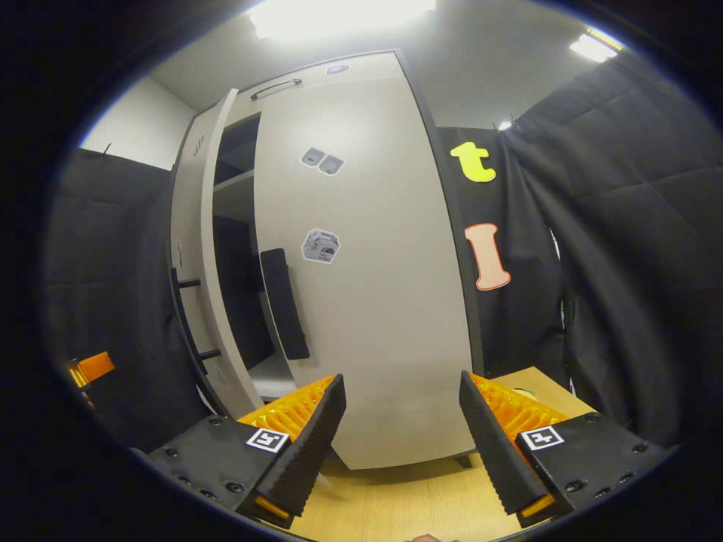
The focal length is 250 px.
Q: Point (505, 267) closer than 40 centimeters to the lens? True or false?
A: false
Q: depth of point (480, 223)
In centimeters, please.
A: The z-distance from the camera to point (480, 223) is 90.0 centimeters.
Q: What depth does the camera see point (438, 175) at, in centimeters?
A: From the viewpoint of this photo, point (438, 175) is 27.8 centimeters away.
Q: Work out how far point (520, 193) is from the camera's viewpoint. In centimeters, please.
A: Point (520, 193) is at a depth of 88.3 centimeters.
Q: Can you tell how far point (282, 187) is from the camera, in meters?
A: The distance from the camera to point (282, 187) is 0.289 meters.
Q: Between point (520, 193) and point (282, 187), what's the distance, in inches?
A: Point (520, 193) and point (282, 187) sit about 41.7 inches from each other.
